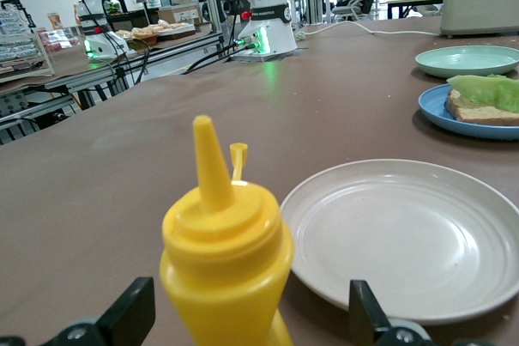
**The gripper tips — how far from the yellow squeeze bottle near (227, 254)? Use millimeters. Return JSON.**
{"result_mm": 75}

